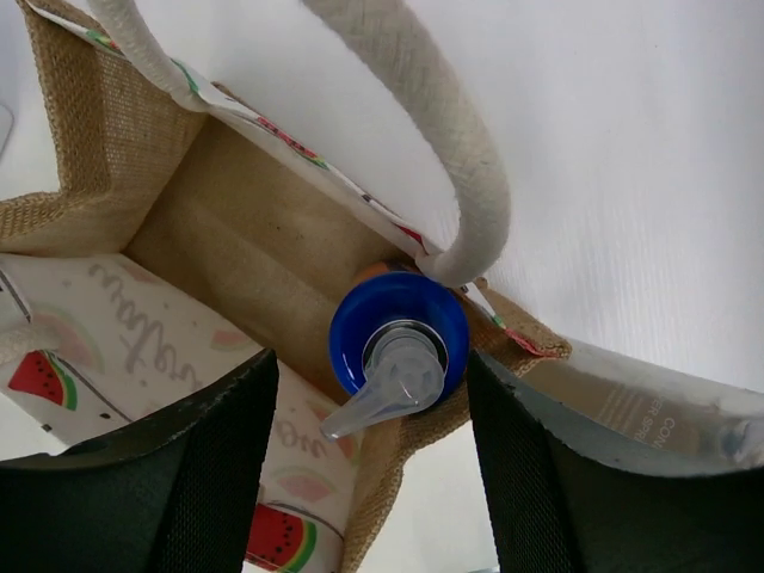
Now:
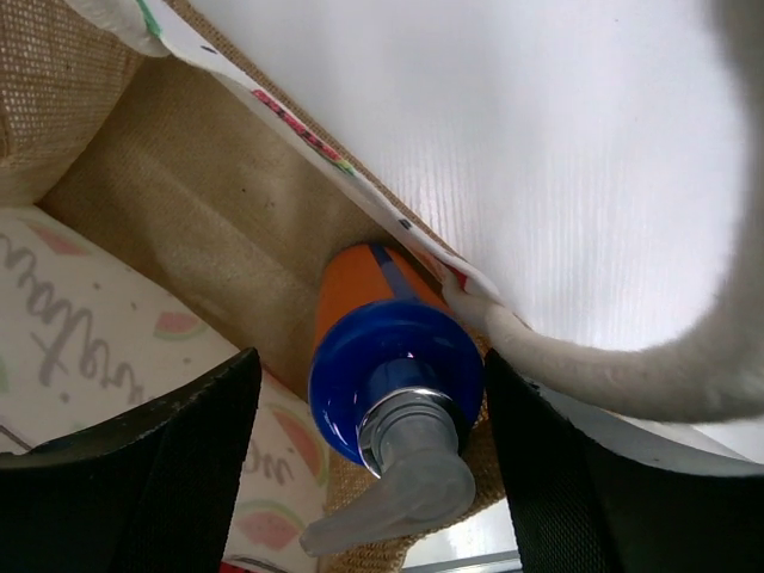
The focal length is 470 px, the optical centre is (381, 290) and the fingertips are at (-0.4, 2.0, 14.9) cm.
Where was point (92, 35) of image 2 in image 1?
[160, 114]
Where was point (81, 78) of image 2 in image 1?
[154, 143]
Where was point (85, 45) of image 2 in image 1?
[156, 122]
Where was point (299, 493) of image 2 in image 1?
[332, 466]
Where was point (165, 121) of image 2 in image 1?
[214, 179]
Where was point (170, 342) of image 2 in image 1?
[223, 352]
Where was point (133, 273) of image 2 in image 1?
[194, 301]
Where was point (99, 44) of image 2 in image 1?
[165, 121]
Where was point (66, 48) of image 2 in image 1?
[144, 122]
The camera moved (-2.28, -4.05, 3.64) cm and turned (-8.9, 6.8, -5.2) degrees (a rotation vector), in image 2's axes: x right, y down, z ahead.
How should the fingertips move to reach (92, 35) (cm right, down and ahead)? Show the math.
Same point in image 1: (160, 114)
Lens distortion: small
Corrected for the turn = (160, 114) rotated by (8.9, -6.8, 5.2) degrees = (89, -17)
Parallax in y = -17 - 35 = -52 px
Pixels from centre = -17 - 290 = -307 px
Depth = (focal length * move down - pixels from centre * move ahead) / parallax = (470 * (-4.05) - (-307) * 3.64) / (-52) = (-1903.5 - (-1117.48)) / (-52) = -786.02 / (-52) = 15.1 cm
Right of the camera: about -9.5 cm
Down from the camera: about -8.4 cm
Offset = (right, down, depth) - fingertips = (-9.5, -8.4, 15.1) - (-0.4, 2.0, 14.9) = (-9.1, -10.4, 0.2) cm
Between the fingers? no
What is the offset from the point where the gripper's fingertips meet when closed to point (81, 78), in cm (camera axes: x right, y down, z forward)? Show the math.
Same point in image 1: (154, 143)
Lens distortion: small
Corrected for the turn = (154, 143) rotated by (8.9, -6.8, 5.2) degrees = (81, 18)
Parallax in y = 18 - 78 = -60 px
Pixels from centre = 18 - 290 = -272 px
Depth = (focal length * move down - pixels from centre * move ahead) / parallax = (470 * (-4.05) - (-272) * 3.64) / (-60) = (-1903.5 - (-990.08)) / (-60) = -913.42 / (-60) = 15.2 cm
Right of the camera: about -9.9 cm
Down from the camera: about -7.0 cm
Offset = (right, down, depth) - fingertips = (-9.9, -7.0, 15.2) - (-0.4, 2.0, 14.9) = (-9.5, -9.0, 0.3) cm
Between the fingers? no
